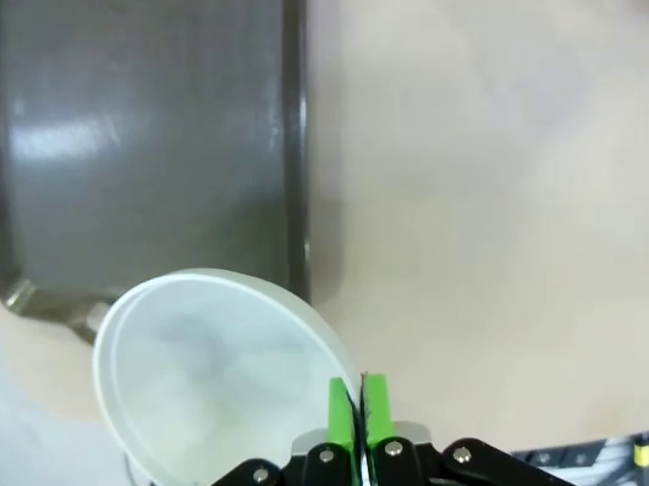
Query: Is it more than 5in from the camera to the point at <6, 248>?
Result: Yes
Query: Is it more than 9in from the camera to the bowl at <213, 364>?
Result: No
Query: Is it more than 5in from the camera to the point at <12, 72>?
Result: Yes
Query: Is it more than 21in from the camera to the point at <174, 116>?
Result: No
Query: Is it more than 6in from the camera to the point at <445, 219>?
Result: Yes
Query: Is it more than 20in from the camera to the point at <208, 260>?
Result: No
